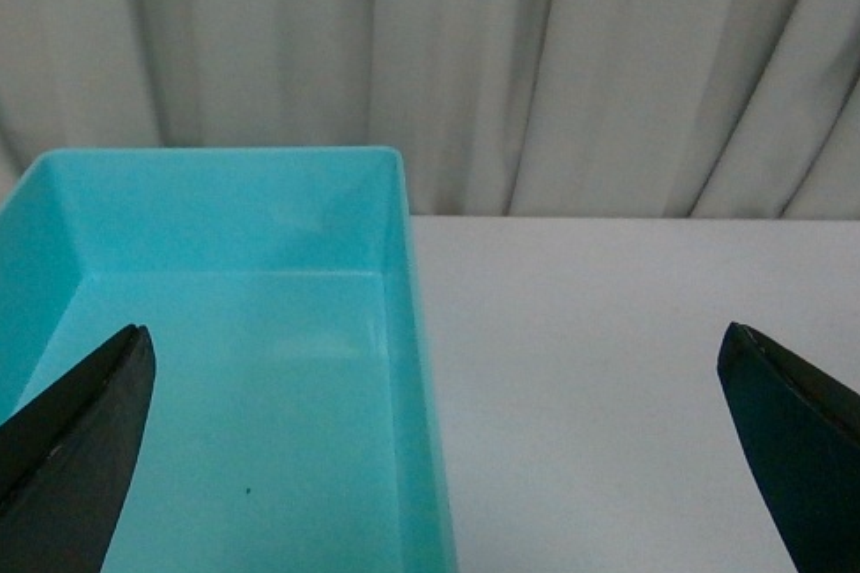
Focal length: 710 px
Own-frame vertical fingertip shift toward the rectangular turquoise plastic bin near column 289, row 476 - down
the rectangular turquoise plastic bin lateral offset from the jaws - left by 47 millimeters
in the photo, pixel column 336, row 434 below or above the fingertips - below
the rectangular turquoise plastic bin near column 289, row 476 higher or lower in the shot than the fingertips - lower
